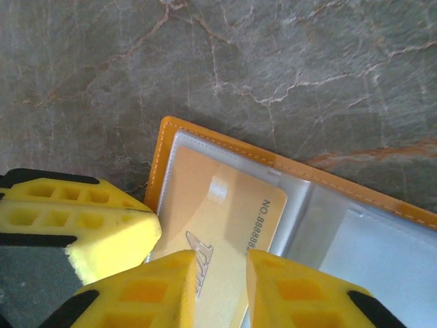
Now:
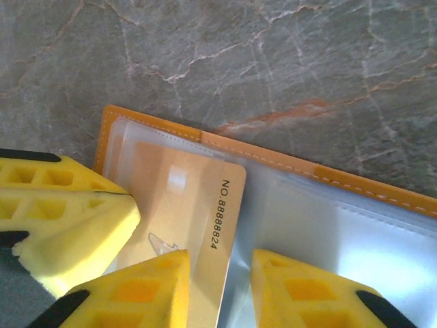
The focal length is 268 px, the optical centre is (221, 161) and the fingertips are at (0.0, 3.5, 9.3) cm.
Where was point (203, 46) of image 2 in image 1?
[306, 72]
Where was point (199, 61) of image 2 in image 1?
[300, 86]
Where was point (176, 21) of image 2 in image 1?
[276, 44]
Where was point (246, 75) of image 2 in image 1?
[355, 107]
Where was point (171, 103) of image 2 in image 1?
[263, 125]
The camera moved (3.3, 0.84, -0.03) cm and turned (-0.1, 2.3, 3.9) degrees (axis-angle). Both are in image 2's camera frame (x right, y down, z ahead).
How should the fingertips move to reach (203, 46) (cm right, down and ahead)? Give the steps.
Same point in image 1: (306, 72)
Lens distortion: small
Without the rotation = (306, 72) rotated by (0.1, -2.3, -3.9) degrees = (288, 67)
Shift in x = 288 − 203 = 85 px
Pixels from centre = 288 − 221 = 67 px
Depth = (focal length × move right − pixels from centre × move ahead) ÷ shift = (268 × 3.3 − 67 × (-0.03)) ÷ 85 = (884.4 − (-2.01)) ÷ 85 = 886.41 ÷ 85 = 10.4 cm
Right of the camera = (x − centre x) × depth ÷ focal length = (203 − 221) × 10.4 ÷ 268 = -0.7 cm
Down from the camera = (y − centre y) × depth ÷ focal length = (46 − 161) × 10.4 ÷ 268 = -4.5 cm
From the fingertips = (right, down, depth) − fingertips = (-0.7, -4.5, 10.4) − (0.0, 3.5, 9.3) = (-0.7, -8.0, 1.1) cm
Would the fingertips close on that exact spot? no
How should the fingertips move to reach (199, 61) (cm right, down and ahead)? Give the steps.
Same point in image 1: (300, 86)
Lens distortion: small
Without the rotation = (300, 86) rotated by (0.1, -2.3, -3.9) degrees = (283, 82)
Shift in x = 283 − 199 = 84 px
Pixels from centre = 283 − 221 = 62 px
Depth = (focal length × move right − pixels from centre × move ahead) ÷ shift = (268 × 3.3 − 62 × (-0.03)) ÷ 84 = (884.4 − (-1.86)) ÷ 84 = 886.26 ÷ 84 = 10.6 cm
Right of the camera = (x − centre x) × depth ÷ focal length = (199 − 221) × 10.6 ÷ 268 = -0.9 cm
Down from the camera = (y − centre y) × depth ÷ focal length = (61 − 161) × 10.6 ÷ 268 = -4.0 cm
From the fingertips = (right, down, depth) − fingertips = (-0.9, -4.0, 10.6) − (0.0, 3.5, 9.3) = (-0.9, -7.5, 1.3) cm
Would the fingertips close on that exact spot? no
